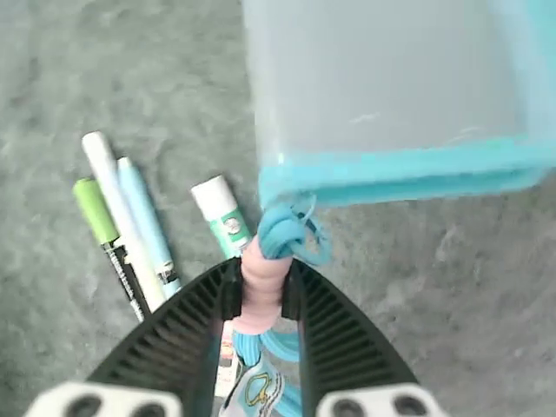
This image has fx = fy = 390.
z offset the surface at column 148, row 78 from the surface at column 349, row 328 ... 0.159 meters
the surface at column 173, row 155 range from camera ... 0.260 meters
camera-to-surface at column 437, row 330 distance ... 0.264 meters
